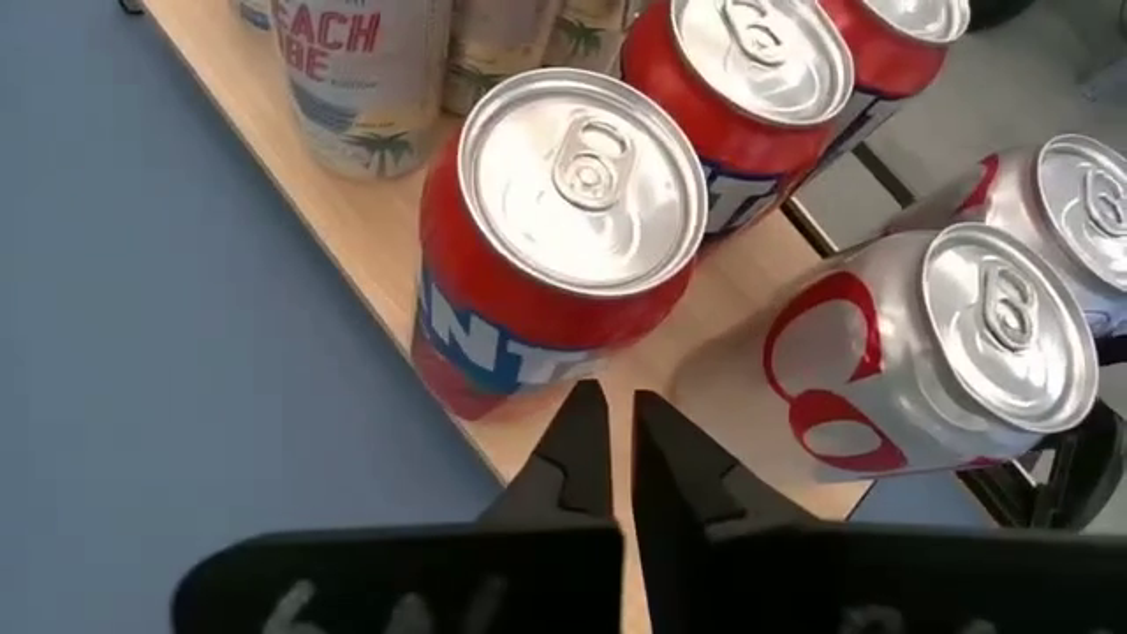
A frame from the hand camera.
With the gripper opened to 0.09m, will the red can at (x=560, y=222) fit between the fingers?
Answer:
Yes
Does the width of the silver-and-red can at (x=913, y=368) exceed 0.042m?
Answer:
Yes
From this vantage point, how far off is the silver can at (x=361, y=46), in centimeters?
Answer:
Approximately 16.7cm
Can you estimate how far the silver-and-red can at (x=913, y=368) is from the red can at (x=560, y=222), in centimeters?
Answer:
Approximately 8.9cm
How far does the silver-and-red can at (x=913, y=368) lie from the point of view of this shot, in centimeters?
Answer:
Approximately 13.1cm
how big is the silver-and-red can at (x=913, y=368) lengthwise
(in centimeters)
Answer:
Approximately 12.8cm
